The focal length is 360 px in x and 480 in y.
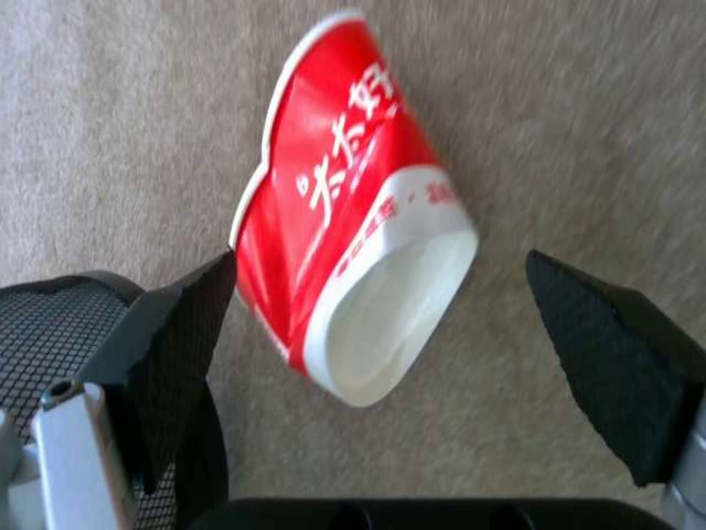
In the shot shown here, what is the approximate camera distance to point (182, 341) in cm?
9.2

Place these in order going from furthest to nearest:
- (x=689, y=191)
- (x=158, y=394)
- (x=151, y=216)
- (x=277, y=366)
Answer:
(x=151, y=216) > (x=277, y=366) > (x=689, y=191) > (x=158, y=394)

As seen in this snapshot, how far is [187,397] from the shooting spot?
0.09m

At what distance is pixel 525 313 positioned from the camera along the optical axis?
0.19 meters

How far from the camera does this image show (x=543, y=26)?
0.19 metres

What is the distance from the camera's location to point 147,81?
0.34m

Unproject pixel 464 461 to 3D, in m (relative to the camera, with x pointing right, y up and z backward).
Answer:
(0.063, -0.083, -0.199)

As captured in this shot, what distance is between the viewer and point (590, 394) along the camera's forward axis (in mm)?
92

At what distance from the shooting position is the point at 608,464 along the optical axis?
17.1 centimetres

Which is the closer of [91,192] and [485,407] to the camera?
[485,407]

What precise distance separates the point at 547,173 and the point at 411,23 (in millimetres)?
104

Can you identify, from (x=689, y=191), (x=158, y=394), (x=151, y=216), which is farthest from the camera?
(x=151, y=216)

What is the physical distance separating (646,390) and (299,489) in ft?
0.72

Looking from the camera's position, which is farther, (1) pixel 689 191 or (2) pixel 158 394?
(1) pixel 689 191

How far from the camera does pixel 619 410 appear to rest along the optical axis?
8.3cm

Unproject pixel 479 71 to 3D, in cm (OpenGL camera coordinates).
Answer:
(7.2, 8.1, -19.9)

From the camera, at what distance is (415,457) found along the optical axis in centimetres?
21.1

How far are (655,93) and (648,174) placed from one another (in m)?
0.03

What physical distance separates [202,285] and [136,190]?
29.6 cm

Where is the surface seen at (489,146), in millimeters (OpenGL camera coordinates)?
(76, 49, -197)

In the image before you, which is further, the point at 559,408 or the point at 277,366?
the point at 277,366

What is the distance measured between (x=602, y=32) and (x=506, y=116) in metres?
0.05
